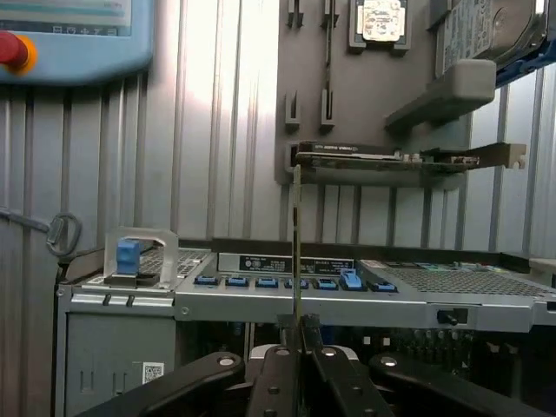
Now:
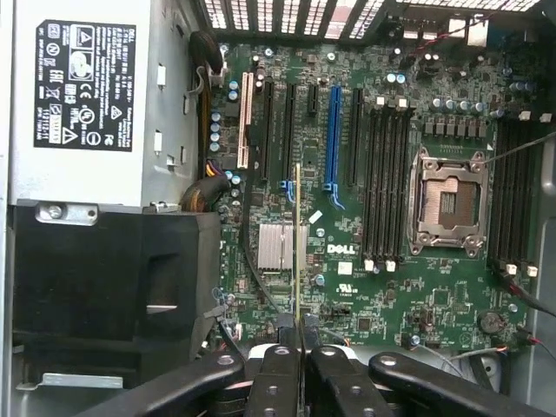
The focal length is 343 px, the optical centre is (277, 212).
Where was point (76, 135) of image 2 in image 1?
out of view
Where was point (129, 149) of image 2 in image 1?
out of view
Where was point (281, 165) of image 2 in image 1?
hidden
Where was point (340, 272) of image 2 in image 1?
out of view
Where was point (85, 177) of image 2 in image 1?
out of view
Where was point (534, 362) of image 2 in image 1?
out of view
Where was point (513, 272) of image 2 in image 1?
out of view
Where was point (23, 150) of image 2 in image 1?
out of view
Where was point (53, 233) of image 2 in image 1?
out of view
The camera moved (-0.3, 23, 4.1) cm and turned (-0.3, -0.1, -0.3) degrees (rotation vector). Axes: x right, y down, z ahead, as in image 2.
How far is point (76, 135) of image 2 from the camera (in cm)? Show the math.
Match in image 1: out of view, so can't triangulate
Depth: about 17.5 cm
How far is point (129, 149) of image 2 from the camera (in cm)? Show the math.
Match in image 1: out of view, so can't triangulate
Depth: about 17.7 cm
